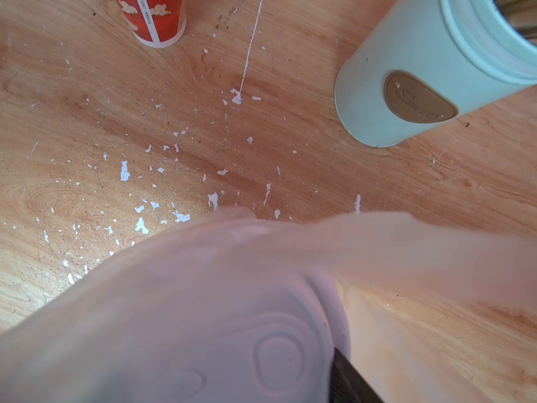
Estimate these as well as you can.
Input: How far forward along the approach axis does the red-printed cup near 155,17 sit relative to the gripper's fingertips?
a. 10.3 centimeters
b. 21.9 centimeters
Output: b
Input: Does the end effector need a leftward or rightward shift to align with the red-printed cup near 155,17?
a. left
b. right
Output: a
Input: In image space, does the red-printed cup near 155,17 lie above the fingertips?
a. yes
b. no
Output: a
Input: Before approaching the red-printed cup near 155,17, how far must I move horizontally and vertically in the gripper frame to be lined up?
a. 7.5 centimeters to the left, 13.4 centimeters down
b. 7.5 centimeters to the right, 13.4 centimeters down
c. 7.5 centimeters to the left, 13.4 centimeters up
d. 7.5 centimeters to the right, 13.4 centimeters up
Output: c
